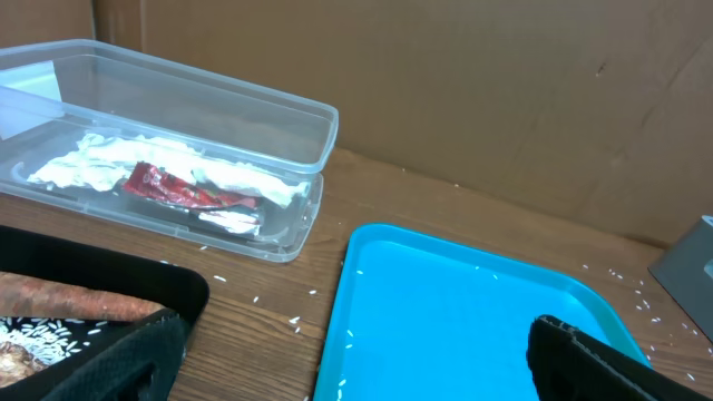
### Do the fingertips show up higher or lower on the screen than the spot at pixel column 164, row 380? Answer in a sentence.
In the image, the fingertips appear higher than the spot at pixel column 164, row 380.

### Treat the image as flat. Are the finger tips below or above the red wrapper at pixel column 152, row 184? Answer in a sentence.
The finger tips appear below the red wrapper at pixel column 152, row 184 in the image.

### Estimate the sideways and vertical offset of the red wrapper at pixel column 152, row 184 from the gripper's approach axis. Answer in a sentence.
Aligning the claw with the red wrapper at pixel column 152, row 184 in the gripper frame takes 18.8 centimetres left and 5.9 centimetres down.

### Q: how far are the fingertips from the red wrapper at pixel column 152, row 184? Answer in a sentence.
The fingertips are 30.5 centimetres from the red wrapper at pixel column 152, row 184.

